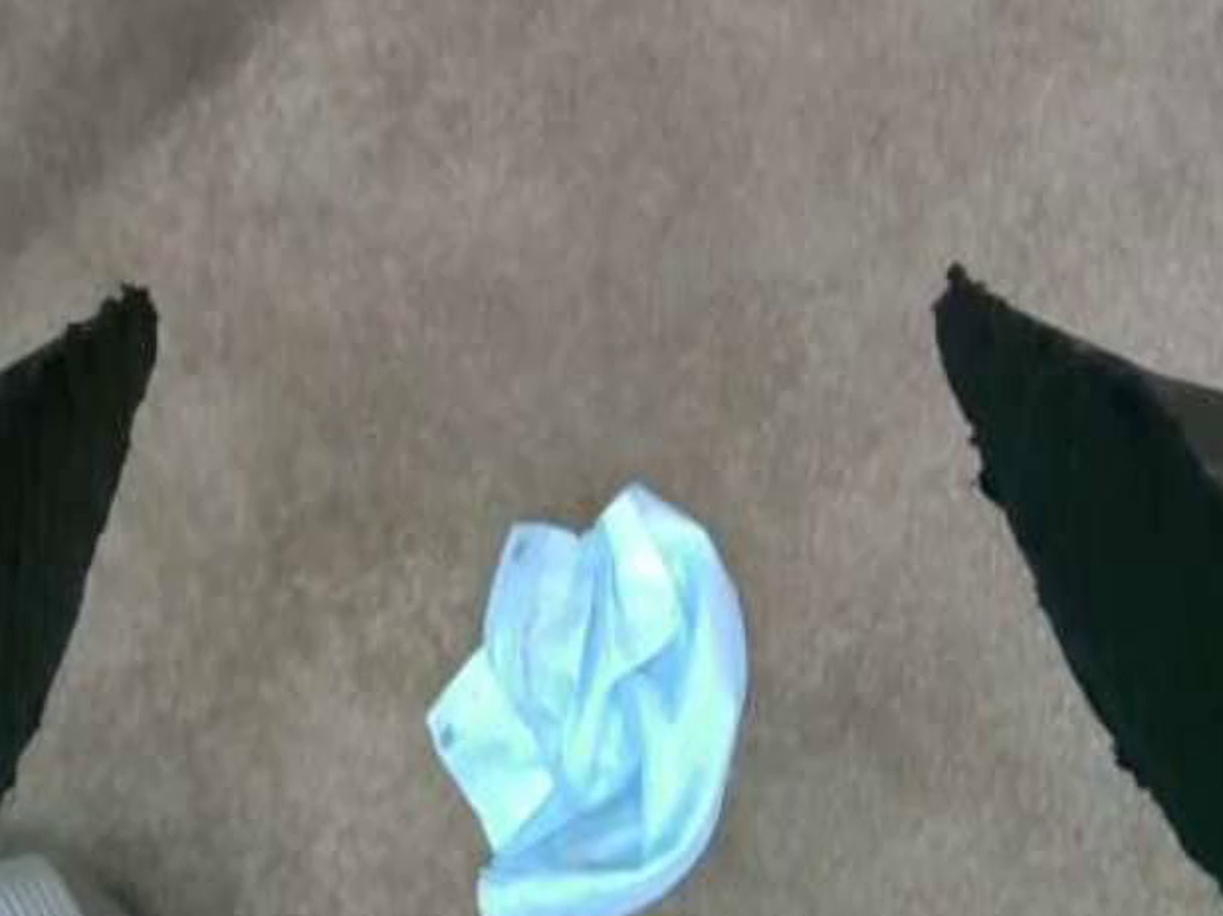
**Need depth of the mask from the camera.**
313 millimetres

**How wide do my fingers need to spread to hold the mask?**
113 millimetres

